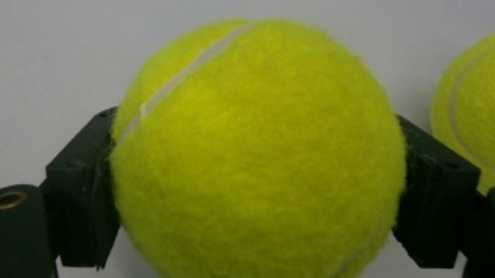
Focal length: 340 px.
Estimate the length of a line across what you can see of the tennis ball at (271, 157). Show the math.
Real span ≈ 6.2 cm
Endpoints: (110, 157), (403, 157)
Apparent span = 403 − 110 = 293 px
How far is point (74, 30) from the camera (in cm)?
17.6
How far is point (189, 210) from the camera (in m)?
0.06
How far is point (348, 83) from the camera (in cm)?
6.7
